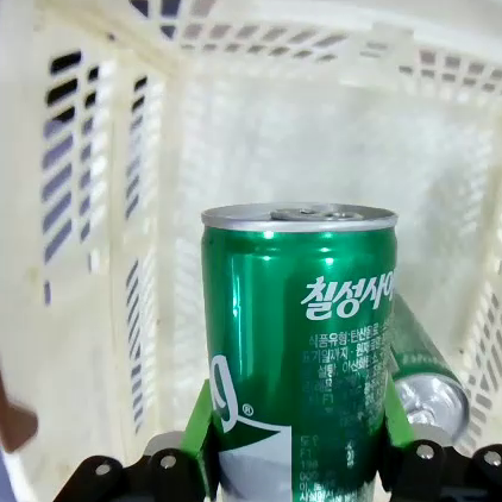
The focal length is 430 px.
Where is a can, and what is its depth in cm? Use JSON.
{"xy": [297, 274], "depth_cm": 9.4}
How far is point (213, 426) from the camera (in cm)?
12.0
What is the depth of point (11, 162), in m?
0.106
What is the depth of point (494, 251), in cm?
28.7
